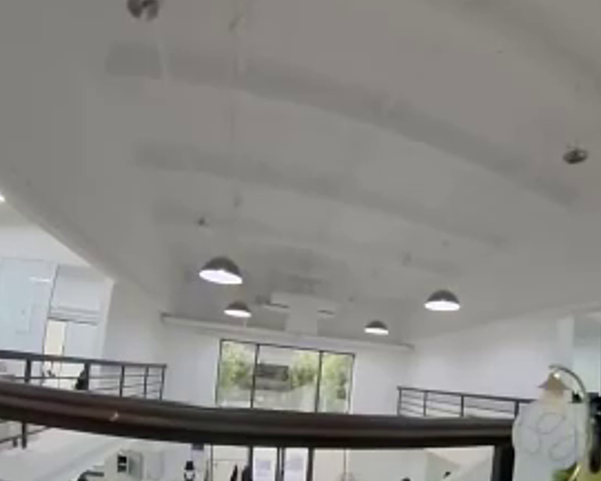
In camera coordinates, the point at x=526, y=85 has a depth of 239 cm.
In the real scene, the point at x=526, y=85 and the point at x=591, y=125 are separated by 74 cm, point to point.
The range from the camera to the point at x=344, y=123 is 339 cm.
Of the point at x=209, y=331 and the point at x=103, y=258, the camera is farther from the point at x=209, y=331.
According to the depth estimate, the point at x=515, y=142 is 293 cm from the camera.
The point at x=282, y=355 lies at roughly 633 cm from the camera.
